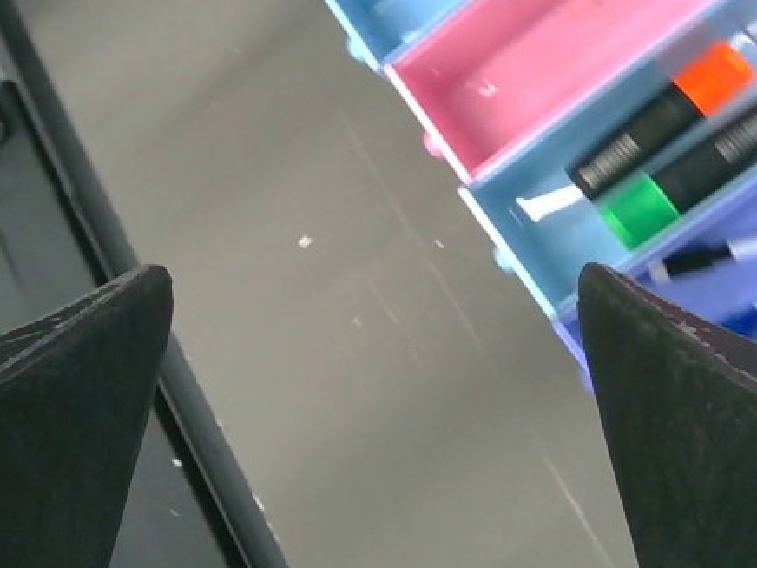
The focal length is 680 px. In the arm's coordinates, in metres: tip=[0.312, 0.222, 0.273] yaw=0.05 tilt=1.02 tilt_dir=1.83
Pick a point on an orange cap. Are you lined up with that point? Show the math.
Orange cap: at (721, 73)
Where the gripper would land if it went straight down: (518, 272)
Gap right in the image ≈ 0.109 m
Gap up in the image ≈ 0.103 m
Image right, in the arm's axes = (cos(yaw), sin(yaw)) = (cos(0.05), sin(0.05)) = (0.999, 0.050)
Image up, in the arm's axes = (-sin(yaw), cos(yaw)) = (-0.050, 0.999)
Move = gap right * image right + gap up * image up = 0.109 * (0.999, 0.050) + 0.103 * (-0.050, 0.999) = (0.104, 0.108) m
Target = tip + move = (0.312, 0.222) + (0.104, 0.108) = (0.416, 0.330) m
Distance to move = sqrt(0.104^2 + 0.108^2) = 0.150 m
Lined up (within 0.02 m)? 0.150 >= 0.02, so no
